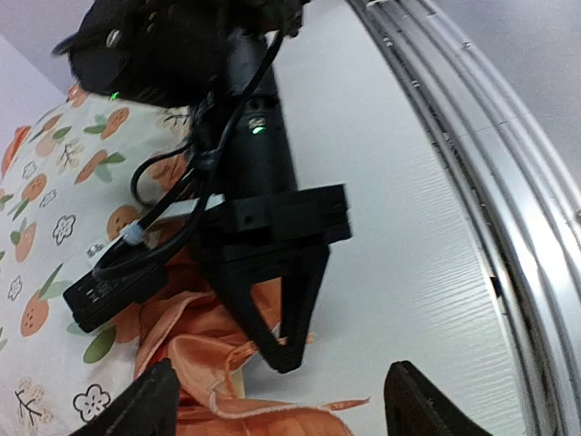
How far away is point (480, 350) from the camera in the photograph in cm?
23.6

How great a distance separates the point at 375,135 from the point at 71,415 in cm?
36.9

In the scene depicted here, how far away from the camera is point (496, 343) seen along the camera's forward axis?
9.18 inches

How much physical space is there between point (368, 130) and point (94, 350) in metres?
0.334

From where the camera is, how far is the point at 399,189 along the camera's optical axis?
324 millimetres

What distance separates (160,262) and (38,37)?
0.852m

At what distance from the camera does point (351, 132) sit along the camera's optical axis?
0.374 metres

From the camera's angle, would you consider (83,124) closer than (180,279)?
No

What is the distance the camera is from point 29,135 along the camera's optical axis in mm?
353

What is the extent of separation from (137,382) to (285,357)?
0.124m

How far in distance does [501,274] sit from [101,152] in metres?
0.359

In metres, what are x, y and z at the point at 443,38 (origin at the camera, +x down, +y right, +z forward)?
(-0.234, 0.203, 0.374)

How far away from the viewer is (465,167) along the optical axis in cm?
30.2

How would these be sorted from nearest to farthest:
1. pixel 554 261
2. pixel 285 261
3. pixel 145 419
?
pixel 145 419 < pixel 285 261 < pixel 554 261

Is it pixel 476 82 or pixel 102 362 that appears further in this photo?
pixel 476 82

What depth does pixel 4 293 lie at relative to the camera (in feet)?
0.668

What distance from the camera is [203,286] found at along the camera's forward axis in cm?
20.7

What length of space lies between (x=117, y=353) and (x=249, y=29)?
203 millimetres

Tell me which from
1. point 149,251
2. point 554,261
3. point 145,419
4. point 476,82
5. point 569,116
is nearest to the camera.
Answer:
point 145,419

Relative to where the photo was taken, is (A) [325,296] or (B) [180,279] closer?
(B) [180,279]

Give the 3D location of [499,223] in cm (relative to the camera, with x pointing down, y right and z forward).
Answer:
(0.6, 18.6, 26.5)

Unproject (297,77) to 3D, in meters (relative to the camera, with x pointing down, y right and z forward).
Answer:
(-0.196, 0.010, 0.448)

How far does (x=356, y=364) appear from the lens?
0.883ft
